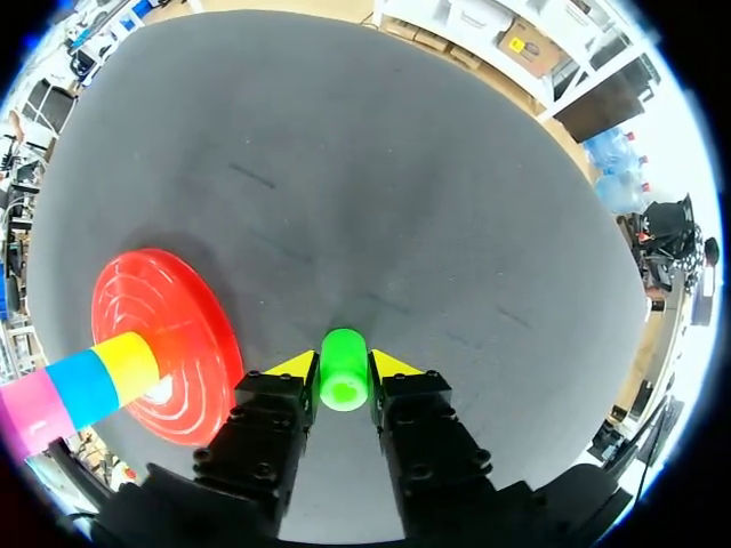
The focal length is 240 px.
1. How far off is the green cylinder at 344,370 from whoever took this picture? I need it in cm. Return JSON.
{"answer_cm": 9}
2. What distance separates the spot at 211,230 from the camera? I need it in cm. Return JSON.
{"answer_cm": 15}
3. Please give distance of the green cylinder at 344,370 from the spot at 398,156. I need it in cm. Return JSON.
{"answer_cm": 13}
4. depth from camera for the spot at 428,195
I need it in cm. Return JSON.
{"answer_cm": 15}
